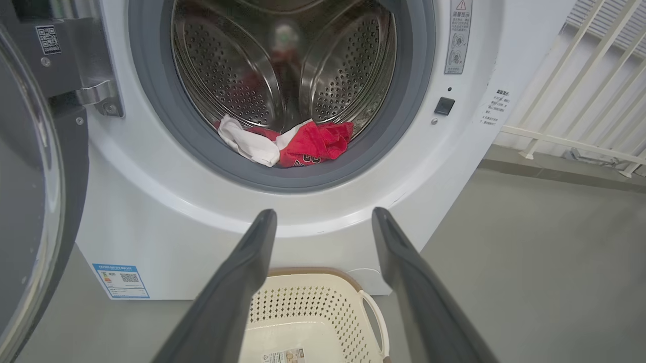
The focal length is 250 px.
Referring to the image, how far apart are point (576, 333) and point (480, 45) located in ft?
2.75

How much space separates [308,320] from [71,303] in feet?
1.53

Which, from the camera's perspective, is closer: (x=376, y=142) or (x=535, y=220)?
(x=376, y=142)

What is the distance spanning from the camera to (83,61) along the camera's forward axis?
0.23 metres

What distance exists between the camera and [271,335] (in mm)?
475

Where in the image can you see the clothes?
(307, 146)

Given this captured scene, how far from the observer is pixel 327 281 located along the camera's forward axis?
1.556ft

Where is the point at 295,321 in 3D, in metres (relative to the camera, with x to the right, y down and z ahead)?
(-0.057, 0.298, 0.503)

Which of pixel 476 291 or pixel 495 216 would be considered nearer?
pixel 476 291

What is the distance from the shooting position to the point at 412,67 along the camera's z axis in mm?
295

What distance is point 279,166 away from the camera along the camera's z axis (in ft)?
1.32

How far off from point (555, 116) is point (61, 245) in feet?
6.09

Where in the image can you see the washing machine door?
[30,175]

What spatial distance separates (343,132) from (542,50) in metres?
0.27

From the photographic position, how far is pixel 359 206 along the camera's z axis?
0.41 meters

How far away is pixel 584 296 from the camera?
72.5cm

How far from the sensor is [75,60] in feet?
0.70

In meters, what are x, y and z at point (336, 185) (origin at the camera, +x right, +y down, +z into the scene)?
(0.022, 0.007, 0.391)

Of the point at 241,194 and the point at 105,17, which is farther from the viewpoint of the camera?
the point at 241,194
